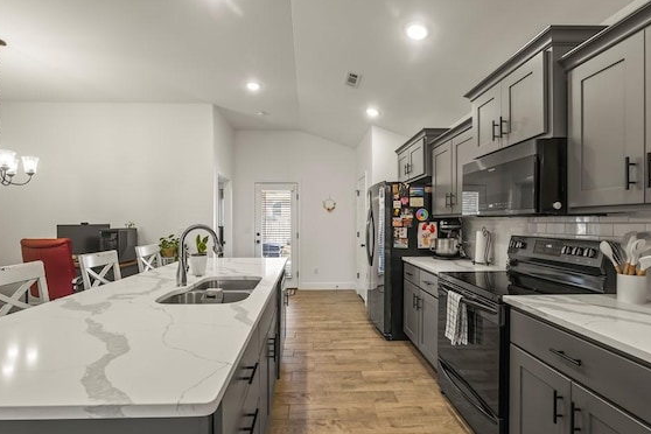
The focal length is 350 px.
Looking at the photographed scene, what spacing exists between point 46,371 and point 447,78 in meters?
3.34

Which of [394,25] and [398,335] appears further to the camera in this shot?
[398,335]

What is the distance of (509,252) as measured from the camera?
2596 mm

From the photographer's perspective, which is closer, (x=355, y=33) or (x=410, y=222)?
(x=355, y=33)

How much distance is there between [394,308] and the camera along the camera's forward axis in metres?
3.73

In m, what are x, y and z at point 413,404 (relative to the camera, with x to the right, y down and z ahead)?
(0.61, 1.31, 2.39)

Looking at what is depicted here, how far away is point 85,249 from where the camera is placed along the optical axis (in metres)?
4.39

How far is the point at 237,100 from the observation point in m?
4.81

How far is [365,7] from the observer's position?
101 inches

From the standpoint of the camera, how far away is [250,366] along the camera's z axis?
122cm

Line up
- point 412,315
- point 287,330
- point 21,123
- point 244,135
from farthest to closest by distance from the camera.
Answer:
point 244,135, point 21,123, point 287,330, point 412,315

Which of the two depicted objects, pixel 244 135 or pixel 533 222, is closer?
pixel 533 222

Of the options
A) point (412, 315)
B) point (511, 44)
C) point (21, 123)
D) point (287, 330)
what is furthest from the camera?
point (21, 123)

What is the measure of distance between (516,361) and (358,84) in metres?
3.07

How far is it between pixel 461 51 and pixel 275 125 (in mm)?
3797

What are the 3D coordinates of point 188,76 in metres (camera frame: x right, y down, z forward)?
(-1.60, -1.64, 4.04)

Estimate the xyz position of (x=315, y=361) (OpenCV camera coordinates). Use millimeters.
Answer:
(-93, 1322, 3127)

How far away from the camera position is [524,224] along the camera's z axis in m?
2.65

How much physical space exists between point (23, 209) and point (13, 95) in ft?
5.00

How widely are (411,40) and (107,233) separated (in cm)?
406

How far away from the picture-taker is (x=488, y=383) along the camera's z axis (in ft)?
6.13

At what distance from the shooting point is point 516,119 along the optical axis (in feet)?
6.79

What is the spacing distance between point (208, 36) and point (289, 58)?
0.83m
